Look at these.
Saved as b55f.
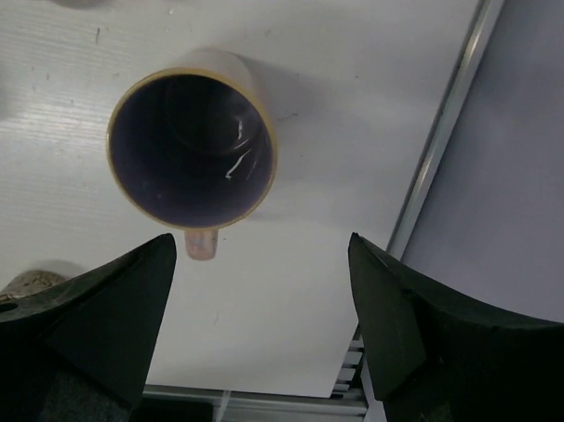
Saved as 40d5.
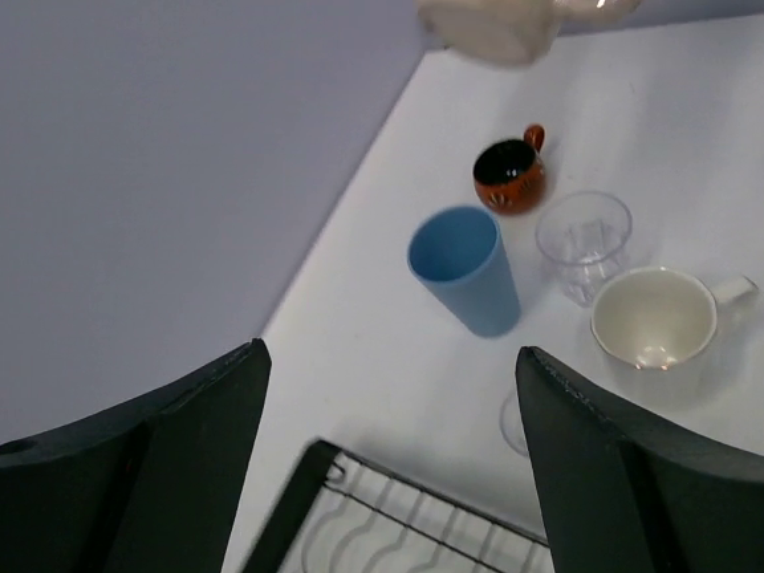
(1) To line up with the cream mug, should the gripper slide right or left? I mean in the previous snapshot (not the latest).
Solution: Left.
